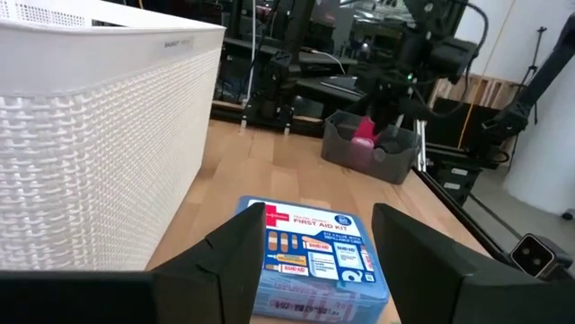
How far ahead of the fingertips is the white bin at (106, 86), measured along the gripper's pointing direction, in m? 0.051 m.
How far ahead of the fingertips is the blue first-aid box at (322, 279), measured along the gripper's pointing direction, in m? 0.120 m.
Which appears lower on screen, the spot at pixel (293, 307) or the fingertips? The spot at pixel (293, 307).
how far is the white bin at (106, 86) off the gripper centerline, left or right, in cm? Left: 10.1 cm.
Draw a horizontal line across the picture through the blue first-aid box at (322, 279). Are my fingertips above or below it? Above.
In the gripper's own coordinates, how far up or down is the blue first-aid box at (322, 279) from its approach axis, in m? Down: 0.136 m.
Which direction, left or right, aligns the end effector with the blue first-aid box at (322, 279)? Right.
